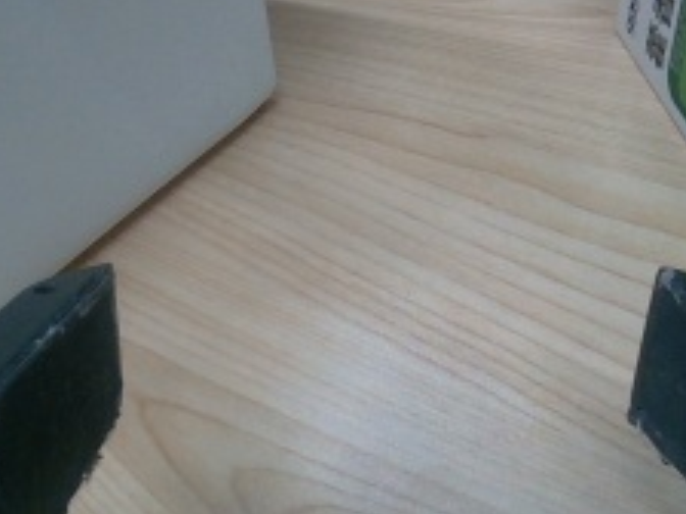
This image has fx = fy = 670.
How far into the scene is the spot at (644, 442), counting from the camera?
A. 45 mm
B. 77 mm
C. 131 mm

C

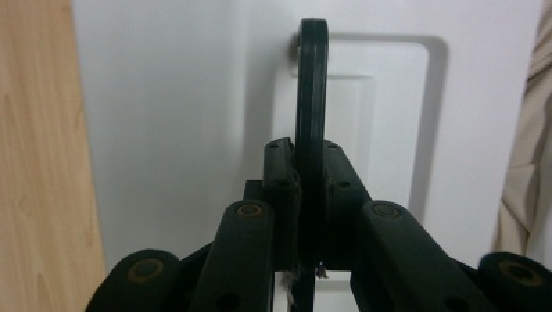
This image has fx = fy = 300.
How far into the scene is the spot at (18, 68), counting from the camera?
A. 248 mm
B. 403 mm
C. 653 mm

A

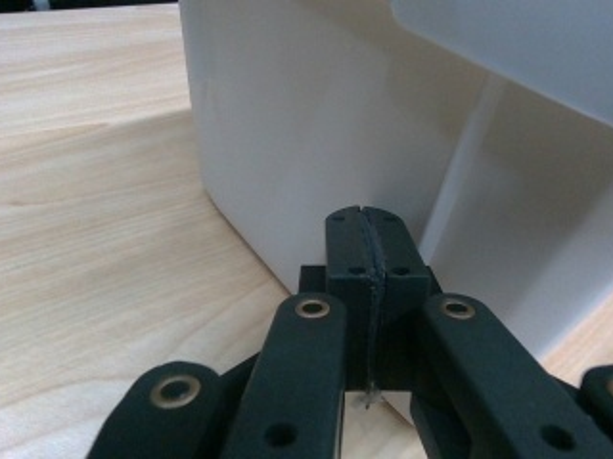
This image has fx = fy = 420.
How far into the scene is the spot at (0, 379), counting from the camera?
A. 40 mm
B. 135 mm
C. 74 mm

B

